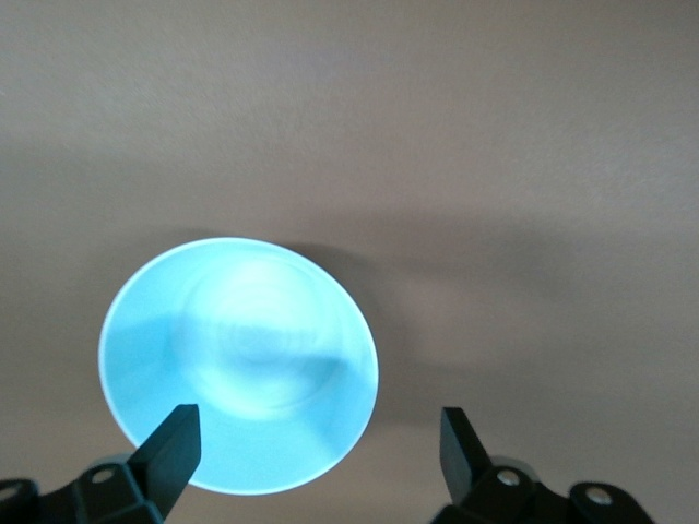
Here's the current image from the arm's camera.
From the viewpoint of this shot, is the blue bowl at <238, 366> under 10 centimetres away? Reply YES or NO.
NO
is the surface at <419, 484> closer than 30 centimetres to the camera
Reply YES or NO.
YES
Is the separation between the surface at <74, 96> and the camera under 10 centimetres? Reply YES or NO.
NO
The surface at <114, 96> is how far from the camera? I need it in cm. Roughly is fine.
roughly 20 centimetres
distance camera the surface at <201, 139>
I need it in cm. Roughly is fine.
roughly 21 centimetres
At what distance from the camera does the surface at <63, 336> appear? I need it in cm. Roughly is fine.
roughly 23 centimetres
Find the distance between the surface at <394, 54> and the camera. I need it in cm. Roughly is fine.
roughly 20 centimetres
How far is the surface at <212, 456> from me, looking through this camera? I need it in cm. Roughly is fine.
roughly 21 centimetres
